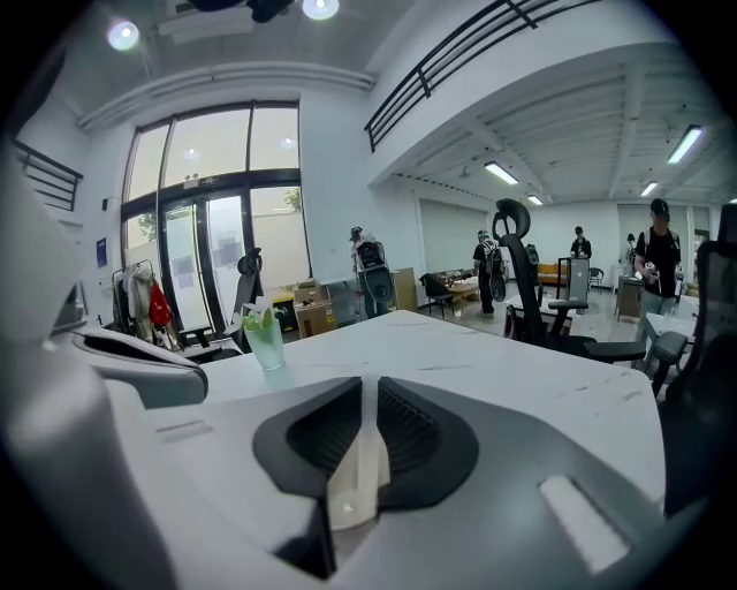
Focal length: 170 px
How much further from the lens than the point at (487, 282) is the point at (420, 181)?
Answer: 0.48 m
Quick one: depth of the point at (317, 198)?
Answer: 2.59 m
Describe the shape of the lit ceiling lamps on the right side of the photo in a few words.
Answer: Long, narrow rectangles
farther from camera: the point at (455, 196) than the point at (491, 294)?
Answer: yes
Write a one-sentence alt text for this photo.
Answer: A fisheye view across a white marbled table in a bright, high-ceilinged workspace with office chairs, tall glass doors and several people in the background.
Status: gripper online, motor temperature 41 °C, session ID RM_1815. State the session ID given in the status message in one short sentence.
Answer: The session ID is RM_1815.
Given the point at (402, 280) and the flower cup at (264, 334), return the one closer to the camera.
Answer: the flower cup at (264, 334)
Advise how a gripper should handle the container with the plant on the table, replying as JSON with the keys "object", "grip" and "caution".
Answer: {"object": "translucent container with a plant", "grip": "close gently around the sides of the container, below the leaves", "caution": "keep it upright and avoid crushing the leaves"}
